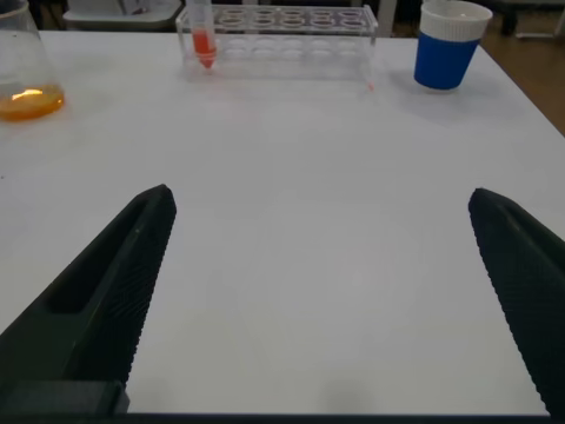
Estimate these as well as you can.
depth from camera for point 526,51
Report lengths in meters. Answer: 2.479m from the camera.
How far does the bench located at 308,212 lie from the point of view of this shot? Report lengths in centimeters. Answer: About 32.9cm from the camera.
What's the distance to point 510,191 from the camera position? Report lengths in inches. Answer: The depth is 13.7in.
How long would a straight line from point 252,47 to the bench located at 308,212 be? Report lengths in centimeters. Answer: Best guess: 28.2cm.
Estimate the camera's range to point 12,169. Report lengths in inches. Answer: Estimated at 14.6in.
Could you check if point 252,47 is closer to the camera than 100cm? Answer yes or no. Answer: Yes.
